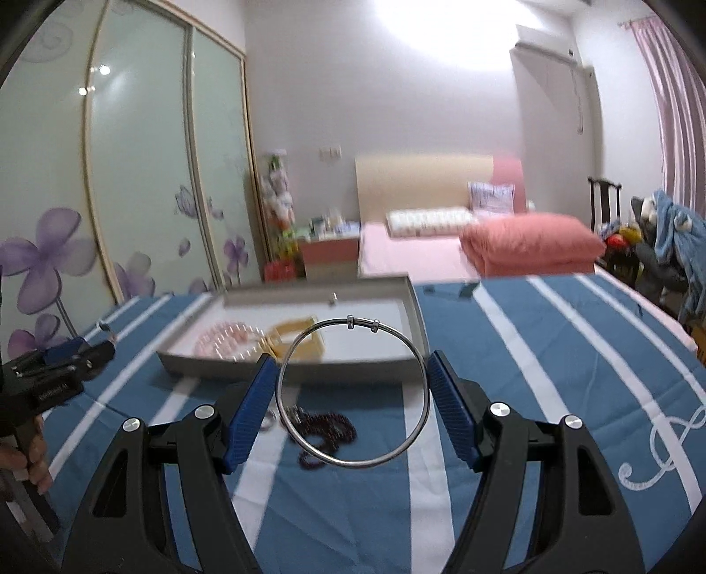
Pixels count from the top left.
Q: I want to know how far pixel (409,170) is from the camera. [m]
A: 2.030 m
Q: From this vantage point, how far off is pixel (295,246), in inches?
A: 85.6 in
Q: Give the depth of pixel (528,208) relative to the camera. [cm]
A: 198.7 cm
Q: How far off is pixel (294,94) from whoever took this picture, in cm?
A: 187.1 cm
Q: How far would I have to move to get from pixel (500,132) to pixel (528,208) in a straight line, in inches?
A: 28.5 in
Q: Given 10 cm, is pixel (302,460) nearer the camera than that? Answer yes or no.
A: no
